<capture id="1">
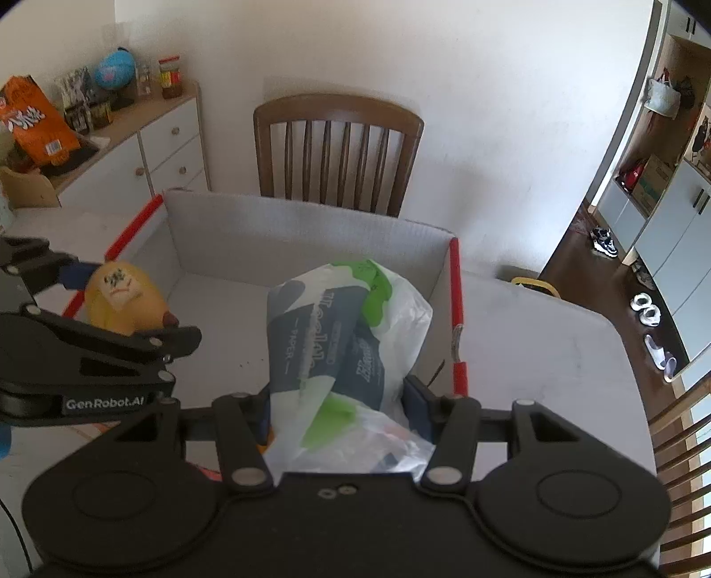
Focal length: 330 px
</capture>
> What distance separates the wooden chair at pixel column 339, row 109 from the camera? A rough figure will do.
754 mm
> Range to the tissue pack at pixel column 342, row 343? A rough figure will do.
107 mm
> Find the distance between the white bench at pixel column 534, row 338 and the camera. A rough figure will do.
338 mm
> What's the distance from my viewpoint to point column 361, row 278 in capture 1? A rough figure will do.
123 mm
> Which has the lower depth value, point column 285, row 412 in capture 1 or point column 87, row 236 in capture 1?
point column 285, row 412 in capture 1
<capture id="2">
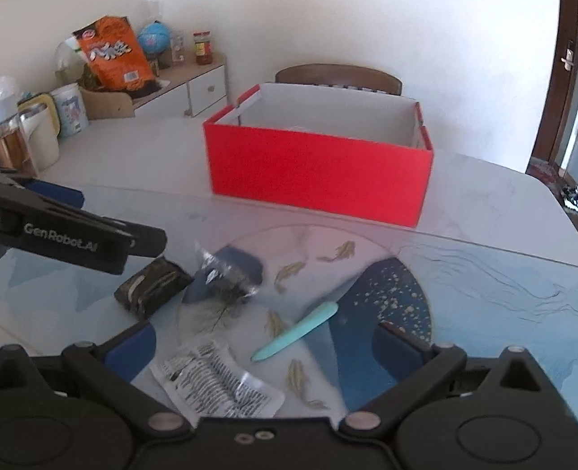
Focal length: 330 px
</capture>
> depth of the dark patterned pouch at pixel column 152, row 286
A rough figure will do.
289 mm
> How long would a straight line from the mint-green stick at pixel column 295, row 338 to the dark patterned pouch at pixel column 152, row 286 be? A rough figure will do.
139 mm
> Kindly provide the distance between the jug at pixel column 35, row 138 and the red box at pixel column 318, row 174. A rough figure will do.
575 mm
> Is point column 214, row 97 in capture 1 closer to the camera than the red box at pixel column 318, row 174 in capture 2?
no
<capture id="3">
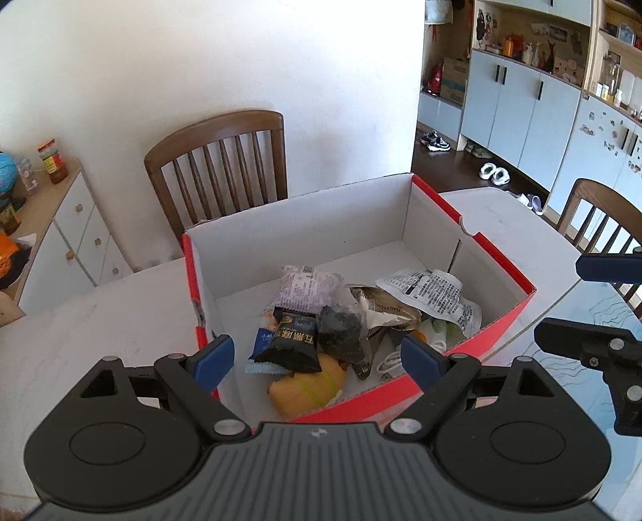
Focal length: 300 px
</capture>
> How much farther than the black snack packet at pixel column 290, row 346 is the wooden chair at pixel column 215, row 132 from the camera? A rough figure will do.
582 mm
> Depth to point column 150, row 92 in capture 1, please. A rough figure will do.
787 mm
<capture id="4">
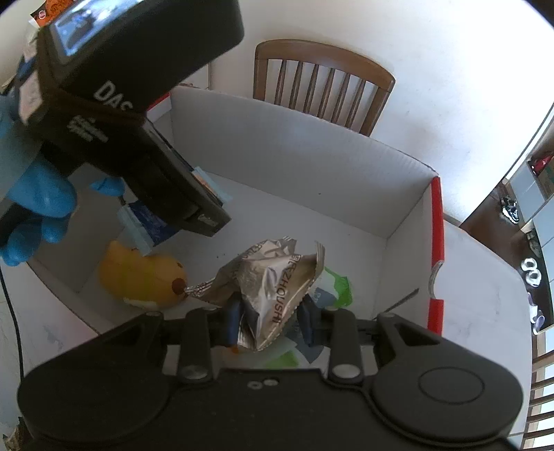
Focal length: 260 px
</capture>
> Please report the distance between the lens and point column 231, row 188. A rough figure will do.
293 mm
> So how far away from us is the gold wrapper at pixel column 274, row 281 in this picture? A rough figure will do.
133 mm
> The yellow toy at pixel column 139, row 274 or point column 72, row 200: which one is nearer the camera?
point column 72, row 200
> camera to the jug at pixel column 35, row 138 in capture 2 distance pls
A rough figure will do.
518 mm
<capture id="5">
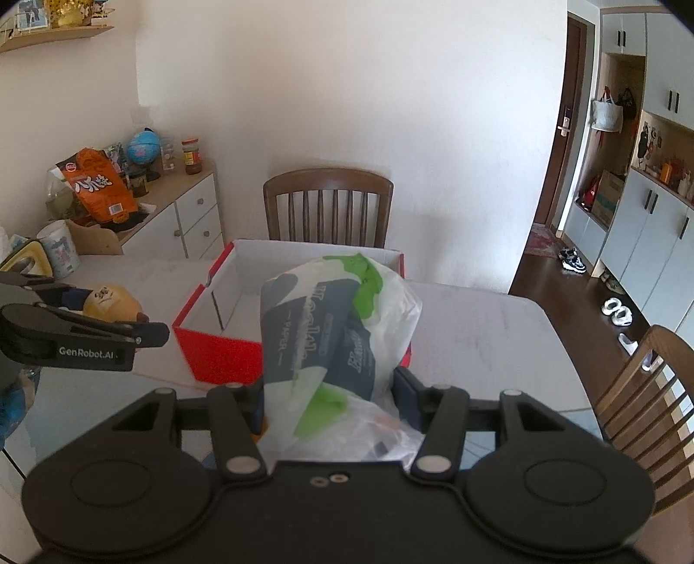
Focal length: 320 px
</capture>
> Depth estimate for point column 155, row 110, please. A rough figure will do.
1006 mm
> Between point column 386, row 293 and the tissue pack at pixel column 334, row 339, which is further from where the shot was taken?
point column 386, row 293
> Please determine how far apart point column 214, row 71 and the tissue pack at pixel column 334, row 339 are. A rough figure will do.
1234 mm
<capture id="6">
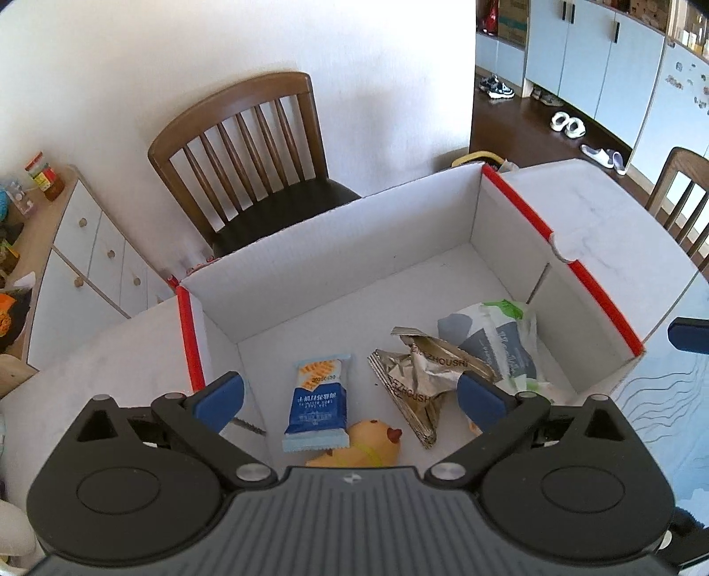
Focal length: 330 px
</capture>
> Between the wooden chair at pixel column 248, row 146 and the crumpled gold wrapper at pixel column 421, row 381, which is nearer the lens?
the crumpled gold wrapper
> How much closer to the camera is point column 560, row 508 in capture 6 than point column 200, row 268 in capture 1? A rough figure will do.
262 mm
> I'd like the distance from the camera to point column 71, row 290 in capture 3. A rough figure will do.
555 mm
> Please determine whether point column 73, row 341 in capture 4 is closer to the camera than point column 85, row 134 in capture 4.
no
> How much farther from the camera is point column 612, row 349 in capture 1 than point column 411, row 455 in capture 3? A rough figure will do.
287 mm
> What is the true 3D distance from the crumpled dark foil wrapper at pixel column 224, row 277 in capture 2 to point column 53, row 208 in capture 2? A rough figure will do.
181 mm
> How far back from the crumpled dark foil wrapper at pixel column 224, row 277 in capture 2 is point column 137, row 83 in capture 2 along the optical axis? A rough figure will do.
493 mm
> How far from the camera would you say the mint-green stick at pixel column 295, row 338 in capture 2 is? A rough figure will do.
282 mm
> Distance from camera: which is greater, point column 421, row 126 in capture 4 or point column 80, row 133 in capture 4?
point column 421, row 126 in capture 4
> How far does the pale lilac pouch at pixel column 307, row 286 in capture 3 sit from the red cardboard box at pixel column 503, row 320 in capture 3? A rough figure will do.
190 mm
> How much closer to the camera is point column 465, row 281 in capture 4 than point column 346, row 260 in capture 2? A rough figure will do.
100 mm
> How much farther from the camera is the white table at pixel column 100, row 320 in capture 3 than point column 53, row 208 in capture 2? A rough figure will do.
215 mm
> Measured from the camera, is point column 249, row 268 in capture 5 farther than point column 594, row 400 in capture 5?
no
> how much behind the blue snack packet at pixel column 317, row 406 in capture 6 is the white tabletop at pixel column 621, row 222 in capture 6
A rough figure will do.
104 mm
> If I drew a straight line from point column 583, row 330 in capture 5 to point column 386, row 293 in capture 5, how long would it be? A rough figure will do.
2068 mm
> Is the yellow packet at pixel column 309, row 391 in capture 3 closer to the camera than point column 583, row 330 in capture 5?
yes
